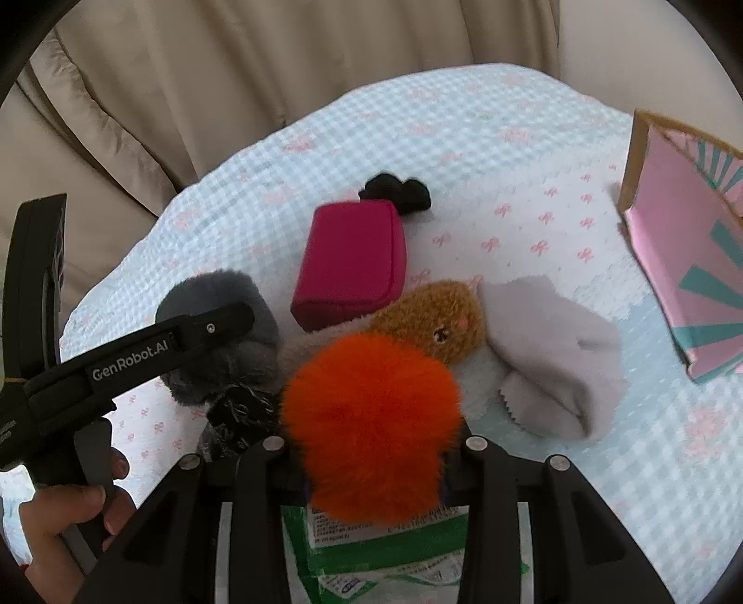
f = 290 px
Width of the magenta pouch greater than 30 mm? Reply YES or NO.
YES

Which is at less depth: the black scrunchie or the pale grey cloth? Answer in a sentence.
Measured from the camera, the closer of the black scrunchie and the pale grey cloth is the pale grey cloth.

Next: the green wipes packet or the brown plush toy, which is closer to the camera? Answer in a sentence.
Between the green wipes packet and the brown plush toy, the one closer to the camera is the green wipes packet.

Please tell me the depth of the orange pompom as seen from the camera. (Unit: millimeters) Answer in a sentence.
Measured from the camera, the orange pompom is 83 mm away.

